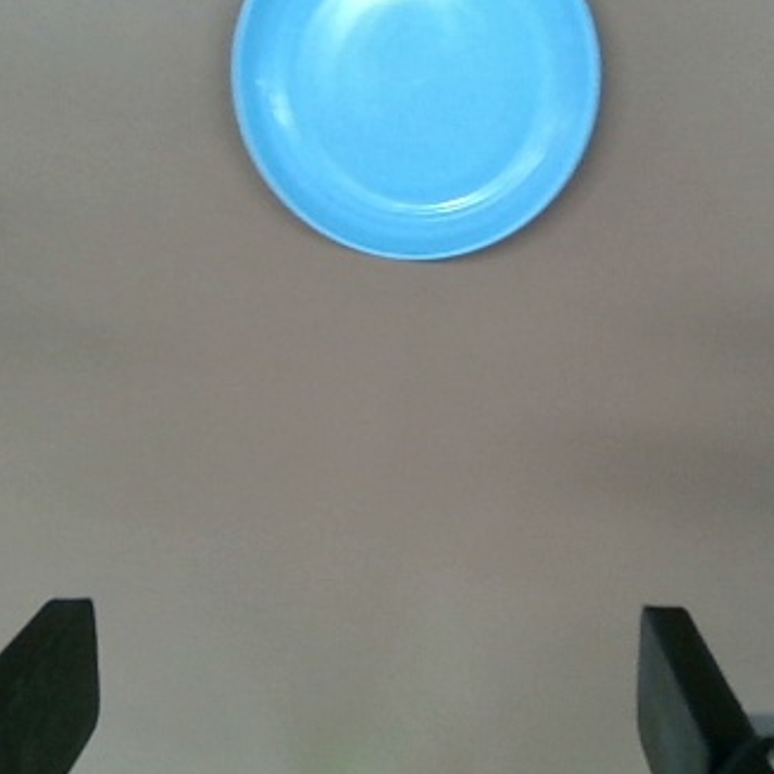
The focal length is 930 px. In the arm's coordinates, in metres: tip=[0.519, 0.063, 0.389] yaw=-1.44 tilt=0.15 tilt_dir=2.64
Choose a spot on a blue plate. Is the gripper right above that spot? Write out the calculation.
Blue plate: pixel (417, 58)
Spot straight below the gripper: (467, 238)
Error right in the picture ≈ -0.028 m
Error up in the picture ≈ 0.102 m
Picture right, in the arm's axes = (cos(yaw), sin(yaw)) = (cos(-1.44), sin(-1.44)) = (0.130, -0.991)
Picture up, in the arm's axes = (-sin(yaw), cos(yaw)) = (0.991, 0.130)
Move = error right × picture right + error up × picture up = -0.028 × (0.130, -0.991) + 0.102 × (0.991, 0.130) = (0.097, 0.041) m
New position = tip + move = (0.519, 0.063) + (0.097, 0.041) = (0.616, 0.104) m
Length of the move = √(0.097² + 0.041²) = 0.105 m
Lined up (within 0.02 m)? 0.105 ≥ 0.02, so no
